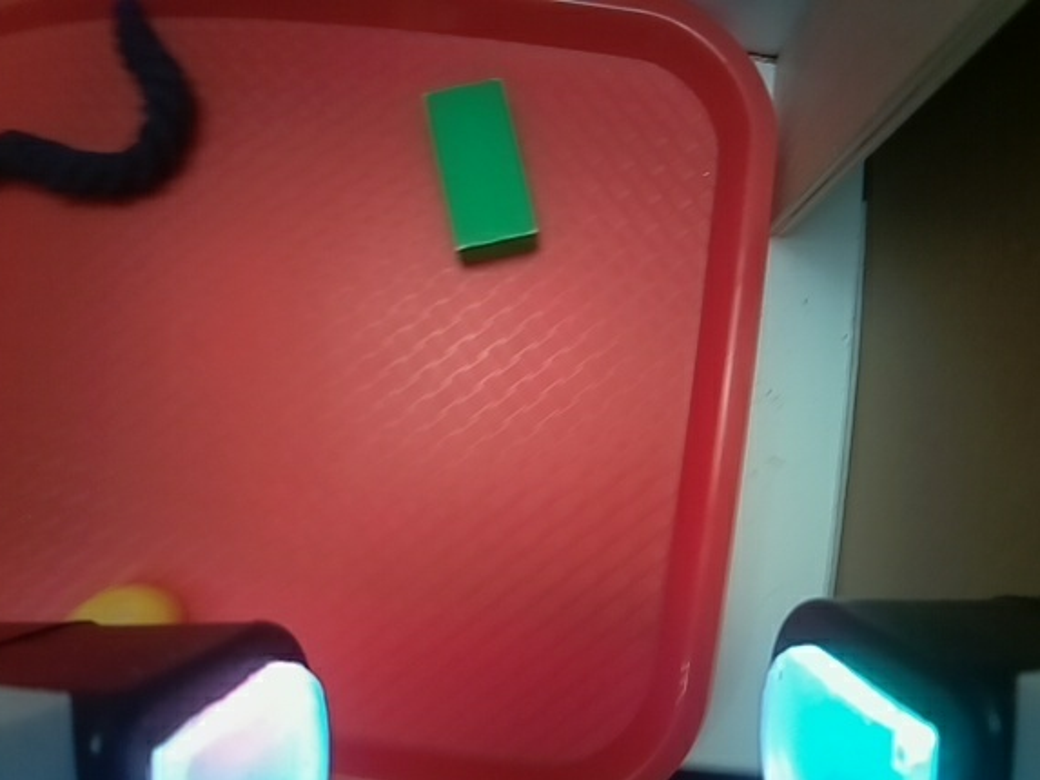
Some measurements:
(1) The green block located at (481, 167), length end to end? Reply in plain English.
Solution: Measured along its longest side, the green block located at (481, 167) is about 0.067 meters.
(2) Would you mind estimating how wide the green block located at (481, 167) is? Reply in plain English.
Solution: For the green block located at (481, 167), the width is 0.032 meters.
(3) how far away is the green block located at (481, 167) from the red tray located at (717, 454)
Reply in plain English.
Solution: A string stretched from the red tray located at (717, 454) to the green block located at (481, 167) would measure 0.137 meters.
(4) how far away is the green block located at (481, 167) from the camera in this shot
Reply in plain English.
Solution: The distance between the camera and the green block located at (481, 167) comes out to 0.223 meters.
